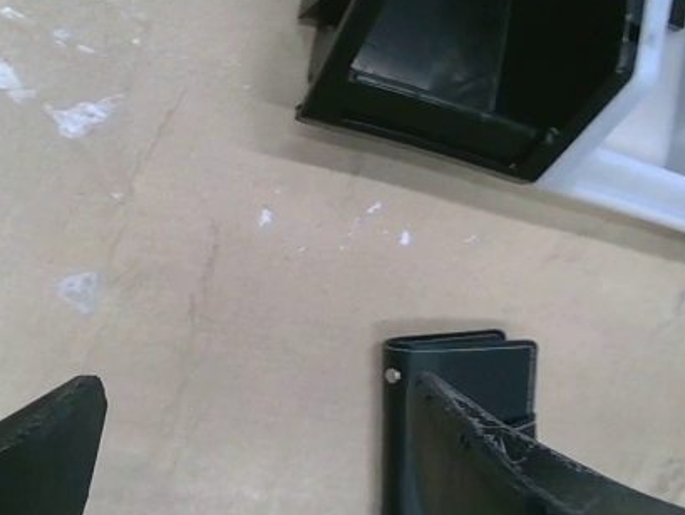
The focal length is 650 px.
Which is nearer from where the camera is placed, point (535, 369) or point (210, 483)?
point (210, 483)

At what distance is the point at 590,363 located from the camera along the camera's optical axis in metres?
0.37

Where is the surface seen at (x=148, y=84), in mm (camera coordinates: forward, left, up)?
(268, 81, 72)

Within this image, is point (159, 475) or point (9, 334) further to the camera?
point (159, 475)

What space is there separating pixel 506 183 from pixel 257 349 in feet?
0.51

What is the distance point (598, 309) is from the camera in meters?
0.37

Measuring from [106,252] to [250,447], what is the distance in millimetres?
107

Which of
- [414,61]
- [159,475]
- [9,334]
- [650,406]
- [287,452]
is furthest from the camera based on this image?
[650,406]

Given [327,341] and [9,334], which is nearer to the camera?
[9,334]

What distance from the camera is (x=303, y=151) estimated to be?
11.71 inches

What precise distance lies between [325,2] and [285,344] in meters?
0.15

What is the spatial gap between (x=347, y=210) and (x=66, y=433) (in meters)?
0.21

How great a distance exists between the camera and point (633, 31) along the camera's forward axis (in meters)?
0.27

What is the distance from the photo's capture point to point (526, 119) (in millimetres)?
311

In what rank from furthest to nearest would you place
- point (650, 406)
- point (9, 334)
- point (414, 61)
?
point (650, 406) > point (414, 61) > point (9, 334)

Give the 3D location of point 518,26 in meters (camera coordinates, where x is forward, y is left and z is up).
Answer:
(0.332, -0.086, 0.114)

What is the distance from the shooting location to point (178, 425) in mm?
276

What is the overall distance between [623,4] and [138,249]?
221 millimetres

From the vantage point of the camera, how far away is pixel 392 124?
0.28 m

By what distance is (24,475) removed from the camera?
0.10 meters

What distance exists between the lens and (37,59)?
251 millimetres

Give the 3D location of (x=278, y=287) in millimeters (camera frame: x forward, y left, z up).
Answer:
(293, 29, -14)

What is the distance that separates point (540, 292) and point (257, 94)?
7.10 inches
